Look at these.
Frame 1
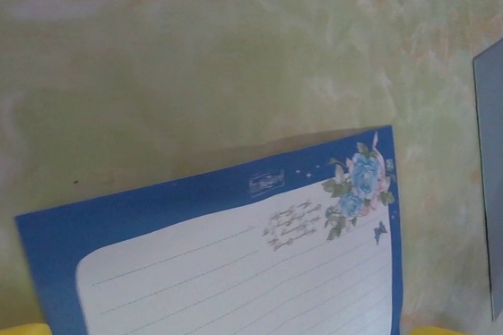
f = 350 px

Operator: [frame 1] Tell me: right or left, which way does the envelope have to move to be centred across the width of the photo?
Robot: left
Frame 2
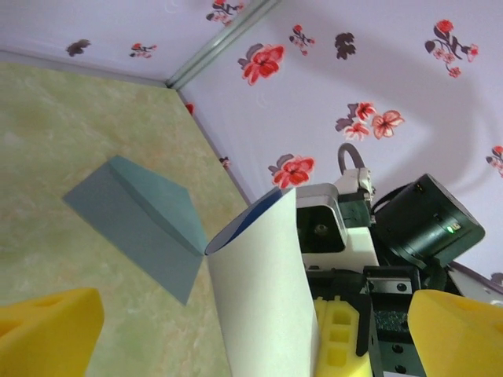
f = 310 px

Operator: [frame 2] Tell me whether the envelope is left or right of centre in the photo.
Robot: left
